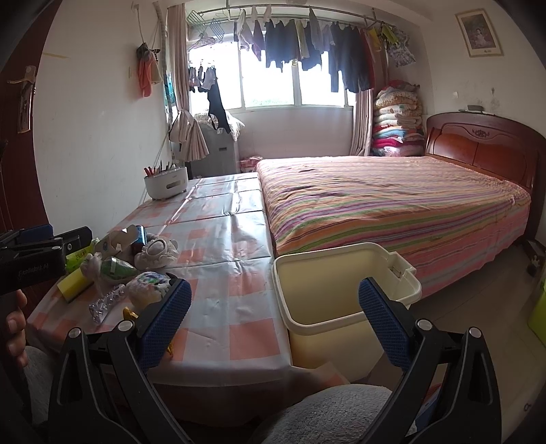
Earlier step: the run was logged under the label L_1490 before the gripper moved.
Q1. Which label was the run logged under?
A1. L_1490

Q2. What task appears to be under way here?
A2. Clearing items off a surface

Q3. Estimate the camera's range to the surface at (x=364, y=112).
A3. Around 2.51 meters

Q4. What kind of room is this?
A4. A bedroom

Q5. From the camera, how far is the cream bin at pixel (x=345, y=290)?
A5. Around 0.40 meters

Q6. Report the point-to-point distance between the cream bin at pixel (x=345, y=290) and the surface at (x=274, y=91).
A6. Around 2.92 meters

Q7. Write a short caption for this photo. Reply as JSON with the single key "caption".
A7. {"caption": "A bedroom with a cluttered table, a cream bin and a striped bed, seen past a gripper"}

